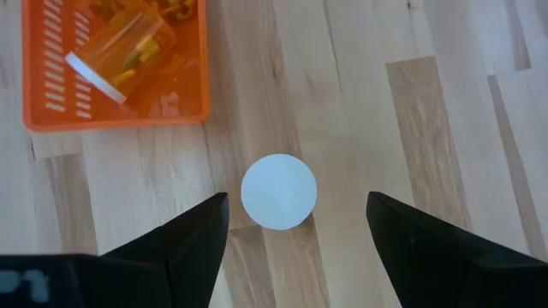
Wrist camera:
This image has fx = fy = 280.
To approach the white cap at [73, 60] from its side facing toward the gripper, should you come in from the left or right, in the camera's view? -> right
Sweeping right in the camera image, does the gripper travel toward or away from the pill bottle at [116, 59]? -> away from
